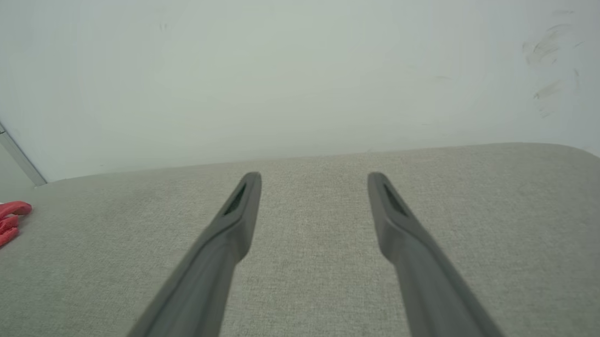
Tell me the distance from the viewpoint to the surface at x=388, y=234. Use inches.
3.2 in.

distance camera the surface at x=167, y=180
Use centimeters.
47.8 cm.

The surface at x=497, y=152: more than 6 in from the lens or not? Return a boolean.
True

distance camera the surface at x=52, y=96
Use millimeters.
698 mm.

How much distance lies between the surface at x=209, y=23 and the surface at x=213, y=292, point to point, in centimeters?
59.5 cm.

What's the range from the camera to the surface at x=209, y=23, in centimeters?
53.8 cm.

